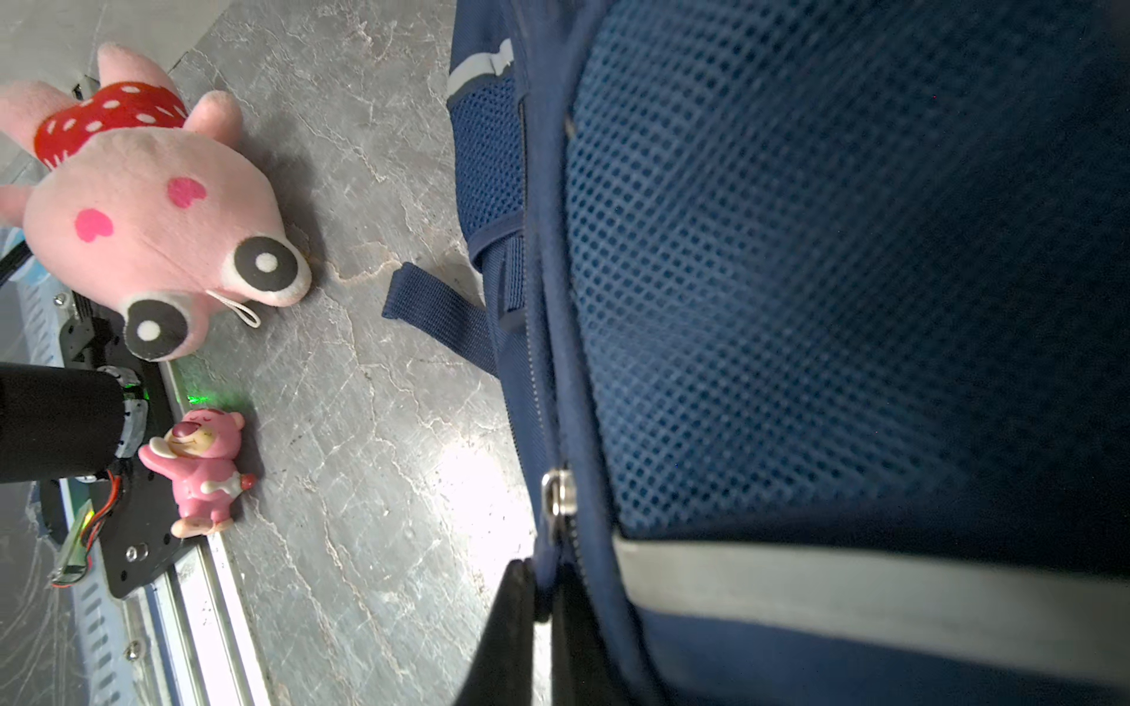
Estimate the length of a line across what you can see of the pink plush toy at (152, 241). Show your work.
Actual size ≈ 15.6 cm
Edge pixels: (90, 98), (198, 345)
Apparent size = √((198 − 90)² + (345 − 98)²) = 270 px
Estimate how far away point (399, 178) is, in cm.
23.6
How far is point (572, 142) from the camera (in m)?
0.06
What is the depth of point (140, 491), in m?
0.25
